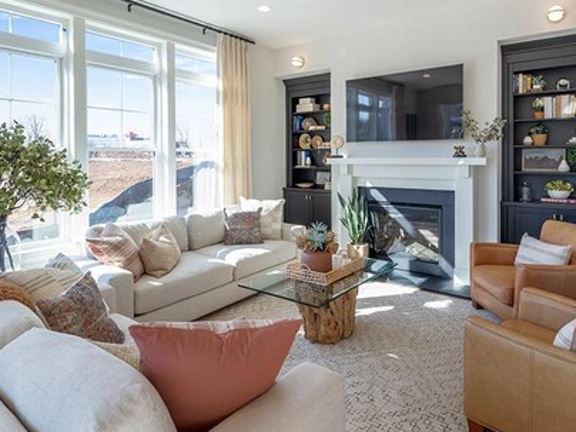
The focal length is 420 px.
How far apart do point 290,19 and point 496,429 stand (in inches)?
163

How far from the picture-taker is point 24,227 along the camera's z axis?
3589mm

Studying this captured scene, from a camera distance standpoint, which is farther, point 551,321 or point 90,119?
point 90,119

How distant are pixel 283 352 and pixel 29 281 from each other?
55.3 inches

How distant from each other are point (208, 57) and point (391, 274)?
3.33 m

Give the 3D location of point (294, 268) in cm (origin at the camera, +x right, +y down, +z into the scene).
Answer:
(5, 37, 297)

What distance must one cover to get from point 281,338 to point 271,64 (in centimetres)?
504

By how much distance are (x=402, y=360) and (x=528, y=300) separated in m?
0.90

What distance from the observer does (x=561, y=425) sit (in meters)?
1.65

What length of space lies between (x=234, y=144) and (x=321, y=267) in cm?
268

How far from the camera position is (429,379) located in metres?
2.51

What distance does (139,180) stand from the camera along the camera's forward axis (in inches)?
173

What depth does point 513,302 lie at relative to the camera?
2.93 meters

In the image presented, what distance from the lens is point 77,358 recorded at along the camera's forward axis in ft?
3.54

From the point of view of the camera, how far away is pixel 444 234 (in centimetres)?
433

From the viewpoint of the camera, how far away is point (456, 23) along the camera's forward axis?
13.5 ft

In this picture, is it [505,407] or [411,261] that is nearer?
[505,407]

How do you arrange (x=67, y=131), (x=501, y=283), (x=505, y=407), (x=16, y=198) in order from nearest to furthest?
(x=505, y=407), (x=16, y=198), (x=501, y=283), (x=67, y=131)

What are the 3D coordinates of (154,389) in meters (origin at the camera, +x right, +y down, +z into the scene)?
(-0.32, 0.41, 1.04)

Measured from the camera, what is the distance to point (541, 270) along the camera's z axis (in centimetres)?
273

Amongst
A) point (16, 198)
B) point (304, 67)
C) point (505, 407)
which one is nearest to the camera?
point (505, 407)

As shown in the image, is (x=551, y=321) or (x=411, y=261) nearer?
(x=551, y=321)

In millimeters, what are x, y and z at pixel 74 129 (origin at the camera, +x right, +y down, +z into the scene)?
(-1899, -784, 3735)
